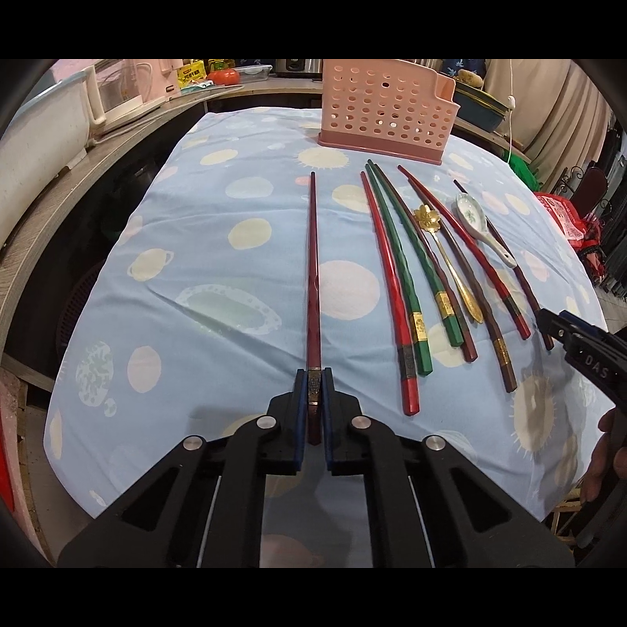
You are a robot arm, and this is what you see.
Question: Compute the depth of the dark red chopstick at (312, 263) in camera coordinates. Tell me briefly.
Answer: I'd estimate 0.162 m.

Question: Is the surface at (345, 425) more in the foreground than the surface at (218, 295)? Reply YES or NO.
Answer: YES

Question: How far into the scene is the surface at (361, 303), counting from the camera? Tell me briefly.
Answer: Maybe 0.150 m.

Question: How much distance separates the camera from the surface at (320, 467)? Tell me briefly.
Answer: It's about 0.104 m away.

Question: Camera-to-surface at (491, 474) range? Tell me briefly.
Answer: The depth is 0.095 m.

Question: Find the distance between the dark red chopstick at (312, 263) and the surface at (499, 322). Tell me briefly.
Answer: roughly 0.153 m

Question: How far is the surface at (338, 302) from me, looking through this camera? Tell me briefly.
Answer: 0.150 m.

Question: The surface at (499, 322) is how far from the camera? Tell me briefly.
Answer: The depth is 0.149 m.

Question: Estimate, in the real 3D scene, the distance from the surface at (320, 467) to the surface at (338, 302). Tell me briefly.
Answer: ~0.097 m

